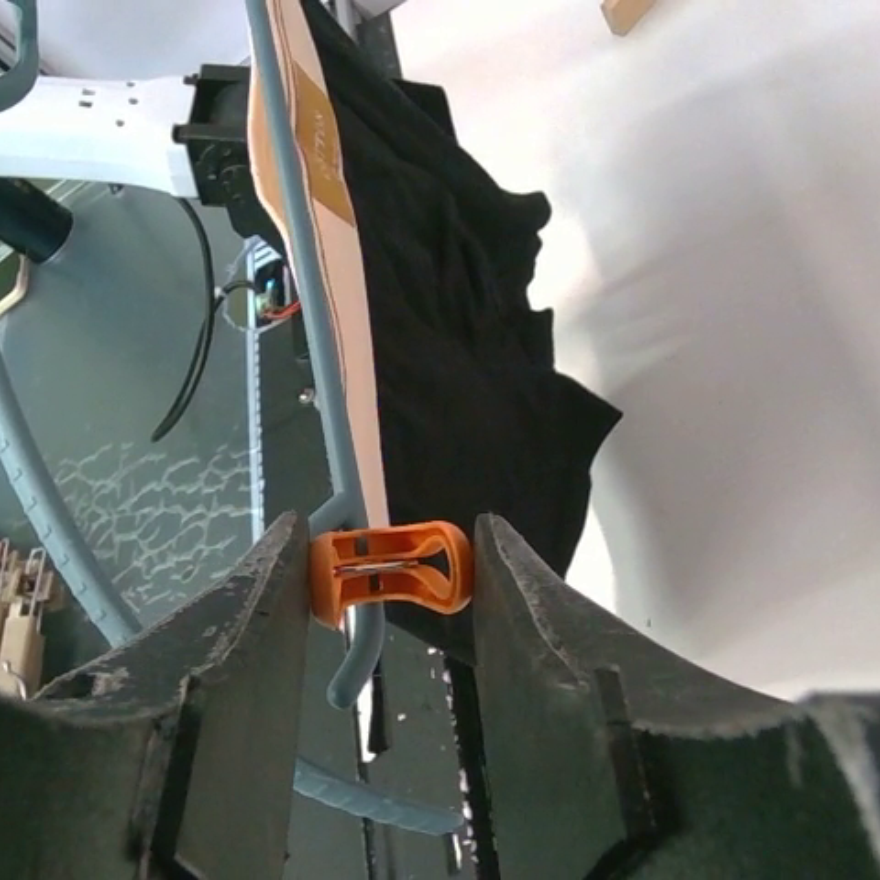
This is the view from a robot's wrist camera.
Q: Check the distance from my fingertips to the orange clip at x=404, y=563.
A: 0.5 in
